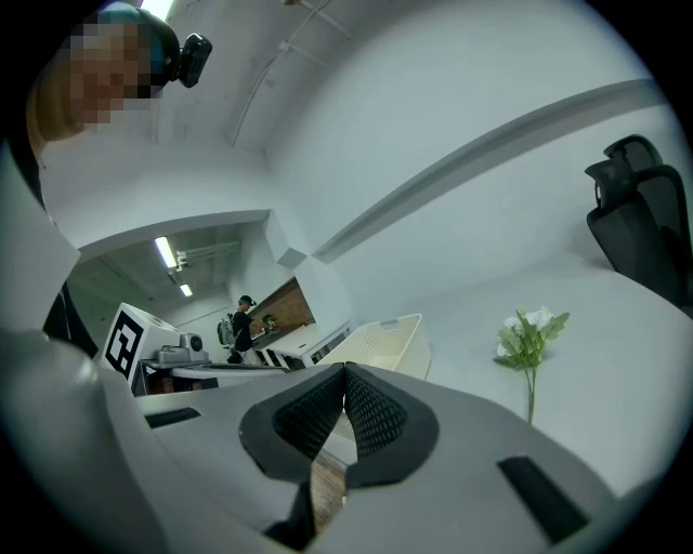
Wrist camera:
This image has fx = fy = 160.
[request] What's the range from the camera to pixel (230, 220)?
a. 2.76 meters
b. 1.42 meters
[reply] b
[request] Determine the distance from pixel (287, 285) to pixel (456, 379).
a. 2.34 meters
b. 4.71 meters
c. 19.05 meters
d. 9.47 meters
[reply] a
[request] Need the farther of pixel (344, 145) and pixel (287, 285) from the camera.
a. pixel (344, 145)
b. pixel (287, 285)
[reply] b
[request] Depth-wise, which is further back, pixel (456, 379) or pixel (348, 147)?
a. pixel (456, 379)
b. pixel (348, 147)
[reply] b
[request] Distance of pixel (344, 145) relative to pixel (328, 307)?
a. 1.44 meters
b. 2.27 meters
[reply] a
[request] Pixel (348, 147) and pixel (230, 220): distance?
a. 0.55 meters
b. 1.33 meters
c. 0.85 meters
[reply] b
